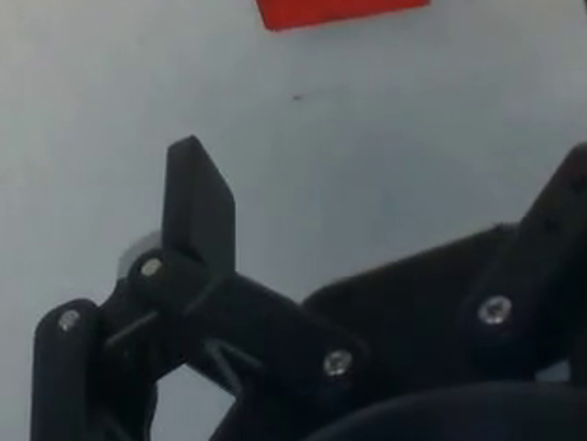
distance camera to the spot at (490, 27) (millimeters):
379
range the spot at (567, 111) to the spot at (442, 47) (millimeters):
50
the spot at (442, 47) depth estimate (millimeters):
385
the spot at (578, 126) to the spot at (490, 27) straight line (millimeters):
50
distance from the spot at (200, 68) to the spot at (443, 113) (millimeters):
86
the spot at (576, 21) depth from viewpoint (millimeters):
375
